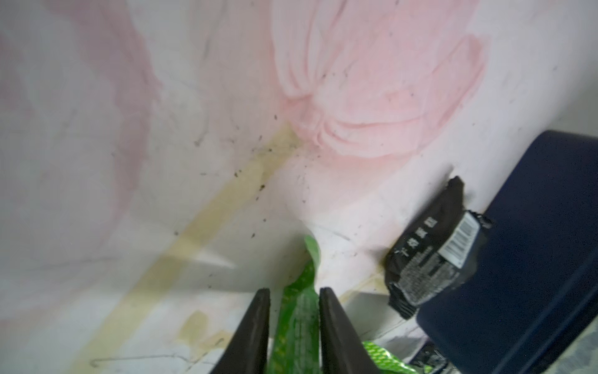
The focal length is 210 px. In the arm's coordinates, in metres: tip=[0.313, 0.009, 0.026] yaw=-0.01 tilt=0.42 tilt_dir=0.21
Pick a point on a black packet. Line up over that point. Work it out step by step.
Black packet: at (433, 255)
Going straight down, the gripper lands at: (295, 301)
Gap right in the picture ≈ 0.084 m
Gap up in the picture ≈ 0.001 m
Picture right, in the arm's axes = (cos(yaw), sin(yaw)) = (cos(-0.01), sin(-0.01)) = (1.000, -0.010)
Picture up, in the arm's axes = (-sin(yaw), cos(yaw)) = (0.010, 1.000)
Move = gap right · picture right + gap up · picture up = 0.084 · (1.000, -0.010) + 0.001 · (0.010, 1.000) = (0.084, 0.000) m
Goal = tip + move = (0.313, 0.009) + (0.084, 0.000) = (0.397, 0.009) m
Distance to move = √(0.084² + 0.000²) = 0.084 m
Lined up to begin with (within 0.02 m)? 0.084 ≥ 0.02, so no
